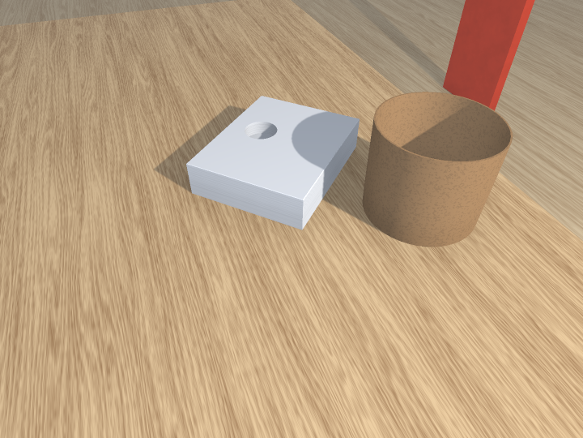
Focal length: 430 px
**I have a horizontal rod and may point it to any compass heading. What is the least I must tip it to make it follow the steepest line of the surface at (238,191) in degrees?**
90°

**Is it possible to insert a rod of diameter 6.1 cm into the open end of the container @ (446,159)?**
Yes

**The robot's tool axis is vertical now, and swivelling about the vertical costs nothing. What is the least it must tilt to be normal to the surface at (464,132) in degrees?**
90°

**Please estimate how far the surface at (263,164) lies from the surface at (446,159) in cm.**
18.9 cm

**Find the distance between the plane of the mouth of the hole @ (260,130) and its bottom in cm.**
1.5 cm

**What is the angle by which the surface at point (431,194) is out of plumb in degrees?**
1°

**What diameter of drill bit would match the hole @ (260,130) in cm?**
3.5 cm

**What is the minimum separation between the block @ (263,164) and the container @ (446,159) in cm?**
3.4 cm

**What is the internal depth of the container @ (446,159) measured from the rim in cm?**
9.1 cm

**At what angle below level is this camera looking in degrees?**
43°

